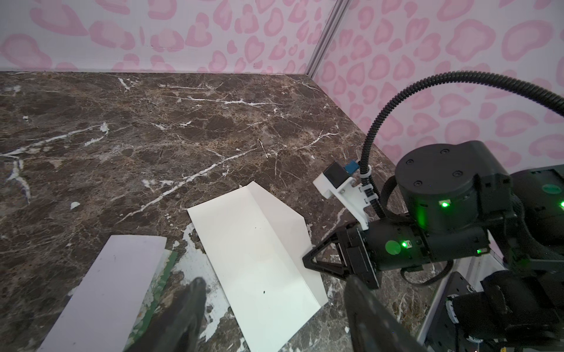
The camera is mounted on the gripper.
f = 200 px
[request] Give me the depth of pixel (161, 161).
[reply] The image puts pixel (161, 161) at a depth of 344 millimetres.
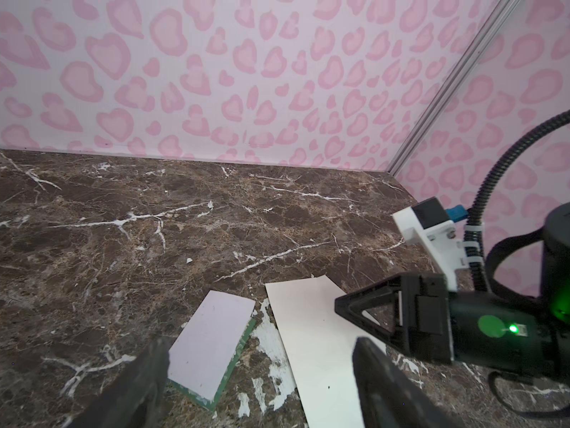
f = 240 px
[request] Give me the depth of pixel (139, 127).
[reply] The image puts pixel (139, 127) at a depth of 525 millimetres.
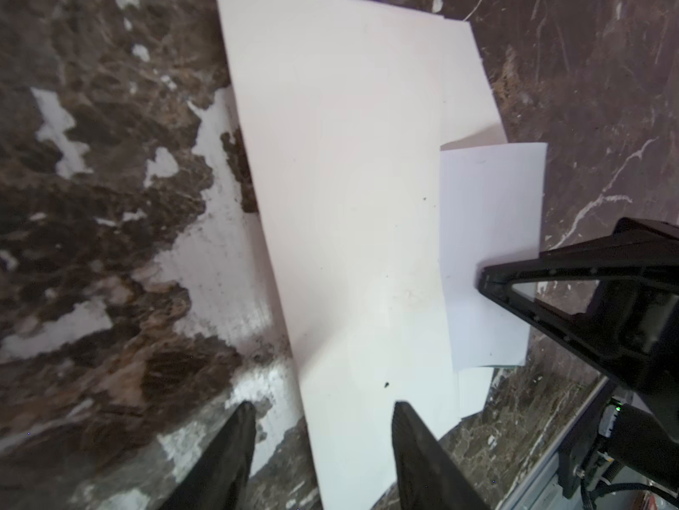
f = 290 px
[request] Give me the depth of pixel (454, 75).
[reply] The image puts pixel (454, 75) at a depth of 147 millimetres.
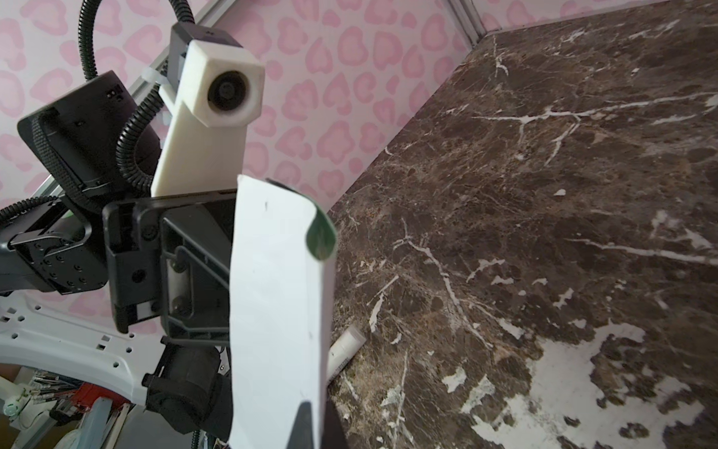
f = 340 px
[request] Give me the depth of pixel (446, 142).
[reply] The image puts pixel (446, 142) at a depth of 573 millimetres.
